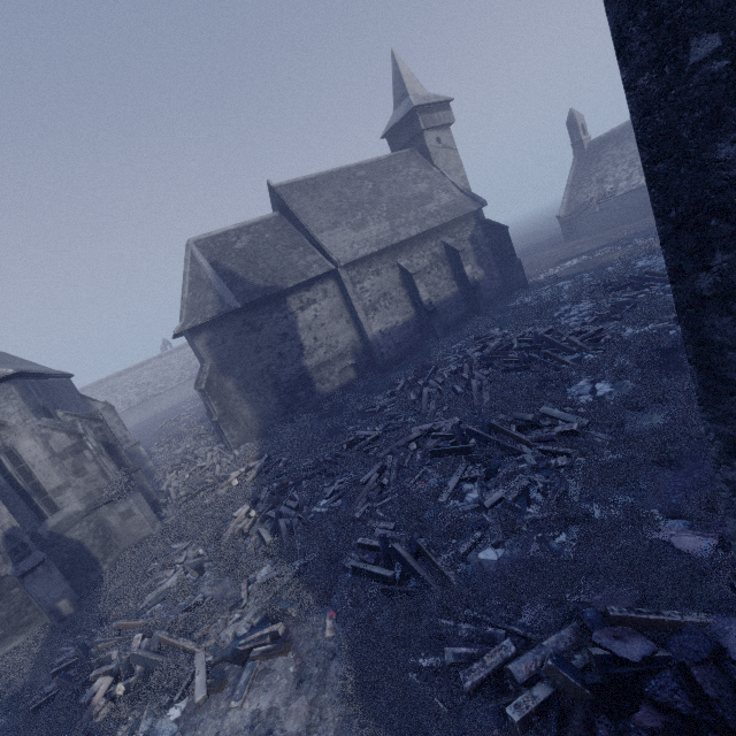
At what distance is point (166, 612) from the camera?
30.8ft

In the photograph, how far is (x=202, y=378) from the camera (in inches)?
787

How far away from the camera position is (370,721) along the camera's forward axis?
16.5 ft

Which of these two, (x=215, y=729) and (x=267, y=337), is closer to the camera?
(x=215, y=729)

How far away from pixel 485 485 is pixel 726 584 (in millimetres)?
4250

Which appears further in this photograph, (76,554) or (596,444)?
(76,554)

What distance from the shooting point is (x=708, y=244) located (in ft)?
10.6

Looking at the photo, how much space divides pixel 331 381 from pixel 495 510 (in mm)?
15048

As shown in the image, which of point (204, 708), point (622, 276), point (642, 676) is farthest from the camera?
point (622, 276)

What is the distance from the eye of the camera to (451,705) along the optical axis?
4906 mm

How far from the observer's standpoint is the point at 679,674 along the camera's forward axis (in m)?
3.78

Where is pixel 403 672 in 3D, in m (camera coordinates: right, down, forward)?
(0.51, 4.46, 5.39)

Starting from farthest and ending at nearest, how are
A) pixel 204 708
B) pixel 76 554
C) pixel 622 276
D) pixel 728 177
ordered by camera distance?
pixel 622 276
pixel 76 554
pixel 204 708
pixel 728 177

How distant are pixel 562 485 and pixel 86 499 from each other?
15390mm

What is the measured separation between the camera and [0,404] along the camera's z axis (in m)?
11.9

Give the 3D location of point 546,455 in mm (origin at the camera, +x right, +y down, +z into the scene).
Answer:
(4051, 1993, 8336)

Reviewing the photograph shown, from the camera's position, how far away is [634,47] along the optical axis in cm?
304

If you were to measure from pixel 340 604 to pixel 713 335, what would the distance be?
7.05 metres

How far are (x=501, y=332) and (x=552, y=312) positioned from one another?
9.48 ft

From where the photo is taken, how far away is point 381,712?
499 centimetres

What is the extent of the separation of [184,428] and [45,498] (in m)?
21.7

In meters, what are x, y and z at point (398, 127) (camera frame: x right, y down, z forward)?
(2.37, -18.77, 28.67)

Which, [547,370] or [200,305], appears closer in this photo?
[547,370]
